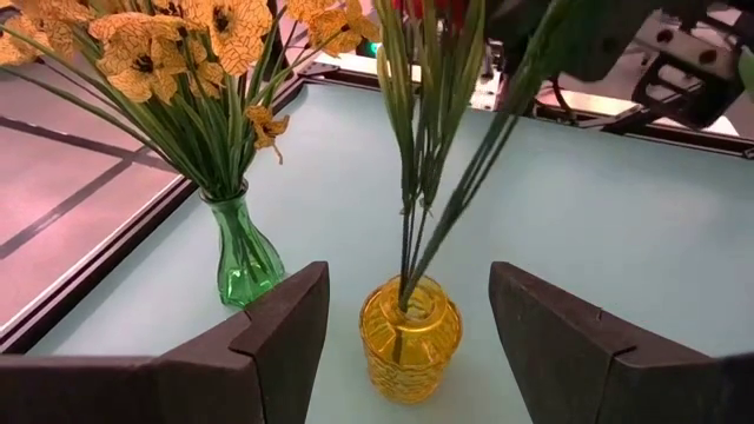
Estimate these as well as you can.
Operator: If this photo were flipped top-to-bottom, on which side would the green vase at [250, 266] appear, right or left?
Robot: Left.
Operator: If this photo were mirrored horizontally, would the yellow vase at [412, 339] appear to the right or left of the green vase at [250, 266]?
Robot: Left.
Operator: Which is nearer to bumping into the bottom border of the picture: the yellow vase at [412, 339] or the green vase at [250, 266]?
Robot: The yellow vase.
